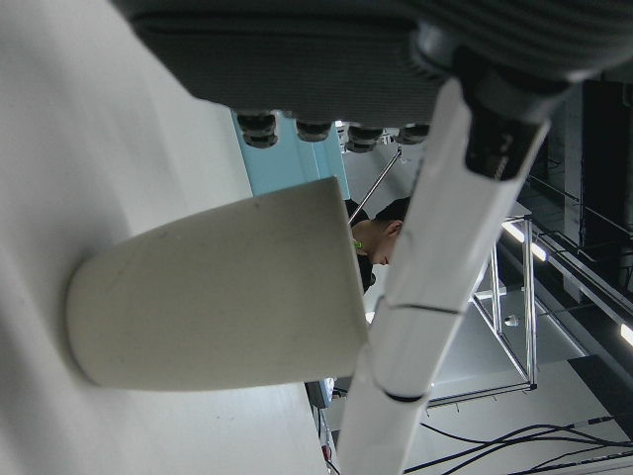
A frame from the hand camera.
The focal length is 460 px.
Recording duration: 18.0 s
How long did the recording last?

The recording lasted 18.0 s.

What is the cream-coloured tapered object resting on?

It is resting on a smooth white surface.

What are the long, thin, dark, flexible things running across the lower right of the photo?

They are black cables.

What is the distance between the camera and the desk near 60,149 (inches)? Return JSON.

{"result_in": 7.3}

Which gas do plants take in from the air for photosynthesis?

Carbon dioxide

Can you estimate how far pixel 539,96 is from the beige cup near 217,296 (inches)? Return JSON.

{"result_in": 4.3}

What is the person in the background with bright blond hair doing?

The person in the background has dark hair, not blond, and seems to be looking down.

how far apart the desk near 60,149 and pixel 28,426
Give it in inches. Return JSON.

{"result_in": 4.1}

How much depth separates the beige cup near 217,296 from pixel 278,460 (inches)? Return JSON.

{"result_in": 11.5}

